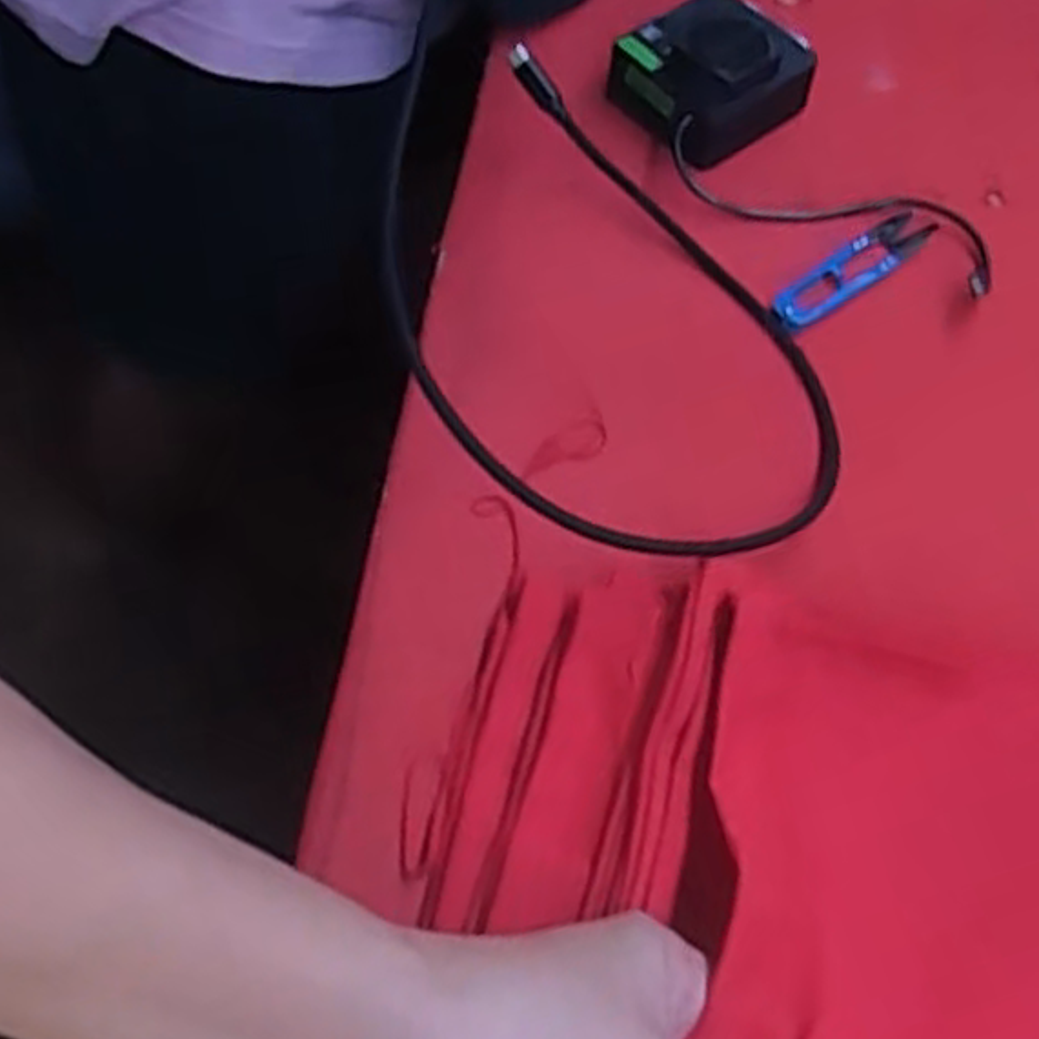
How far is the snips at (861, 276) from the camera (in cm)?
56.0
